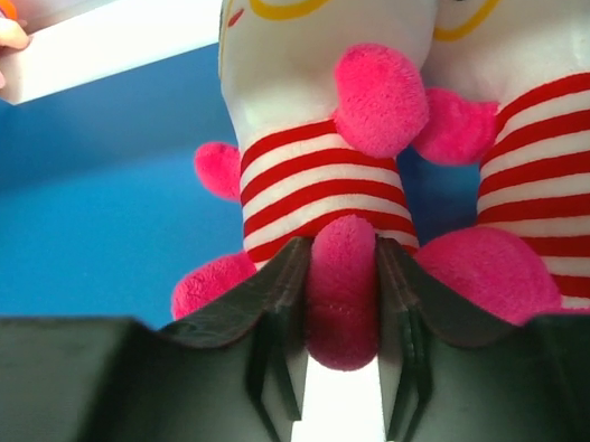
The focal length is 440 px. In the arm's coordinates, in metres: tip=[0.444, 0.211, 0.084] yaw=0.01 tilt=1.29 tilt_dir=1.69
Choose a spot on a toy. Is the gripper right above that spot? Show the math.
Toy: at (571, 18)
Going straight down, the gripper lands at: (334, 240)
Error right in the picture ≈ 0.086 m
Error up in the picture ≈ 0.067 m
Picture right, in the arm's axes = (cos(yaw), sin(yaw)) = (cos(0.01), sin(0.01)) = (1.000, 0.010)
Picture up, in the arm's axes = (-sin(yaw), cos(yaw)) = (-0.010, 1.000)
Move = error right × picture right + error up × picture up = 0.086 × (1.000, 0.010) + 0.067 × (-0.010, 1.000) = (0.085, 0.068) m
Target = tip + move = (0.444, 0.211) + (0.085, 0.068) = (0.529, 0.279) m
Distance to move = √(0.085² + 0.068²) = 0.109 m
Lined up (within 0.02 m)? 0.109 ≥ 0.02, so no
